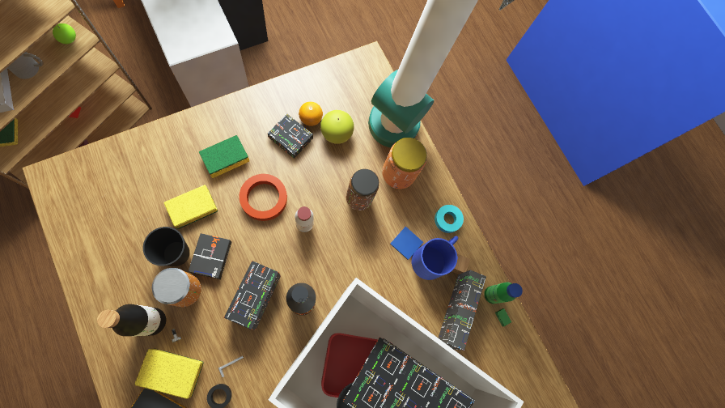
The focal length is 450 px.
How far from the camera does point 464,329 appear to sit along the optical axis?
971mm

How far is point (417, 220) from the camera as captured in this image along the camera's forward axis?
3.675 ft

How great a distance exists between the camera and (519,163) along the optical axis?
2.186m

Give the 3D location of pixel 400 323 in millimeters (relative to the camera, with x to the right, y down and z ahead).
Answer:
(77, 245, 919)

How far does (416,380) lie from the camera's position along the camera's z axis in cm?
85.3

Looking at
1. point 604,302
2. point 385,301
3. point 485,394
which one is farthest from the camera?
point 604,302

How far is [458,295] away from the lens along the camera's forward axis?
102.3 cm

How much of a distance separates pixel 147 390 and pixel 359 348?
0.457 meters

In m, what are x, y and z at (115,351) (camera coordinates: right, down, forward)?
(-0.533, 0.318, 0.963)

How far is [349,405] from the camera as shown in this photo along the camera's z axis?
0.883m

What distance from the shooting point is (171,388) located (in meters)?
0.925

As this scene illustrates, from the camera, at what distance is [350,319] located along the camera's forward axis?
1.034 metres

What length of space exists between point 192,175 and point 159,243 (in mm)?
186

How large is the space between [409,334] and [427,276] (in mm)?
141

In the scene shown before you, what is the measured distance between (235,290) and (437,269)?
0.480 metres

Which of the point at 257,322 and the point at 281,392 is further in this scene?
the point at 257,322

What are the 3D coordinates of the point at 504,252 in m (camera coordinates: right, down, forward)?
(0.653, 0.221, 2.054)

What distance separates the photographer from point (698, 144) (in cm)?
233.4

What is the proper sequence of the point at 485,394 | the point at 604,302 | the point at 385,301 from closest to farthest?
the point at 385,301 < the point at 485,394 < the point at 604,302

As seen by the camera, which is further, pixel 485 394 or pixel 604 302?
pixel 604 302

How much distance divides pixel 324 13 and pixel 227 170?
150.8 cm

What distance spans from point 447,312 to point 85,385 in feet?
4.915

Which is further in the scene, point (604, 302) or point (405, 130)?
point (604, 302)
